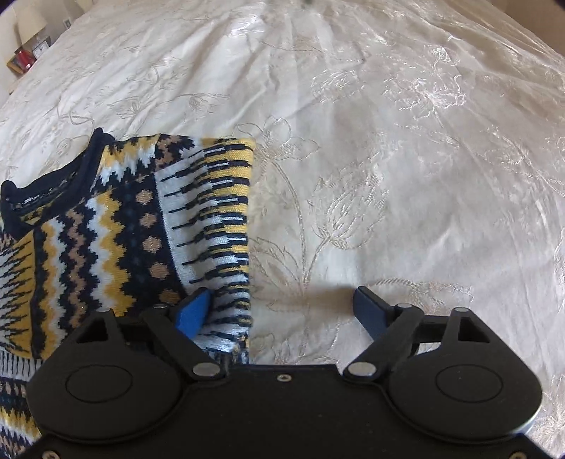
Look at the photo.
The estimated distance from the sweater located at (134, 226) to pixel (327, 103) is 18.0 centimetres.
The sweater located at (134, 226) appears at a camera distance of 15.9 centimetres.
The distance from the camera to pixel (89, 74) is 29.8 centimetres.
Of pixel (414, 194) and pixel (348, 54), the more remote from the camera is pixel (348, 54).
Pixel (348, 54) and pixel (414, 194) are 19.7 centimetres apart.
